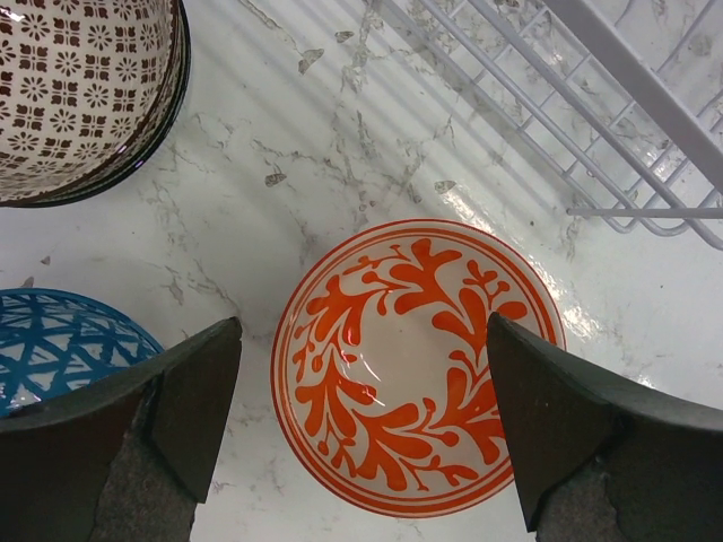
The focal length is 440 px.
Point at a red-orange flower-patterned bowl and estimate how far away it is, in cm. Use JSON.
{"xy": [385, 401], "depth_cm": 20.8}
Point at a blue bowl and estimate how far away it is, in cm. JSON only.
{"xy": [63, 339], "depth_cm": 19.1}
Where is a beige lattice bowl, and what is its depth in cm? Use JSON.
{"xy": [84, 62], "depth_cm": 18.0}
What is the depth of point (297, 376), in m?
0.18
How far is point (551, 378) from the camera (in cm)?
9.6
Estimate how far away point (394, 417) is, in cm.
20.5
